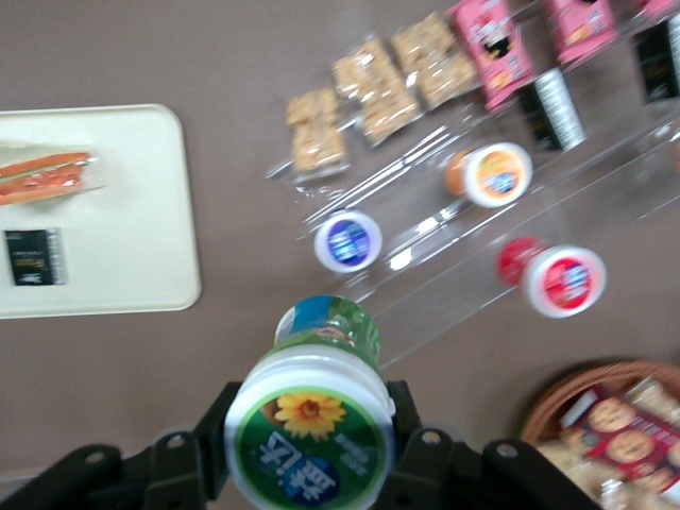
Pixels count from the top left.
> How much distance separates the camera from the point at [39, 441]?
60.0 centimeters
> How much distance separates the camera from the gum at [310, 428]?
12.2 centimeters
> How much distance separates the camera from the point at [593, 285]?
32.2 centimeters
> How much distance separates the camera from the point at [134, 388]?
58.4 centimeters
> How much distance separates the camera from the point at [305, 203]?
53.3 centimeters
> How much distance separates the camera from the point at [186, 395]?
58.7 centimeters
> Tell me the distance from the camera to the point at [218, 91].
50.7 centimeters
